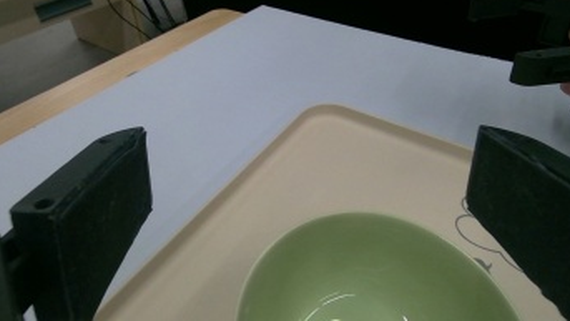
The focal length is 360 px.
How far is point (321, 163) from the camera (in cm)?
31.6
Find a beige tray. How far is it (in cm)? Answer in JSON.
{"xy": [346, 162], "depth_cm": 31.8}
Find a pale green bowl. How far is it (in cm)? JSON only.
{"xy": [361, 266], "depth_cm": 20.5}
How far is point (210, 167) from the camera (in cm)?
32.0
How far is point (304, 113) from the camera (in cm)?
35.7
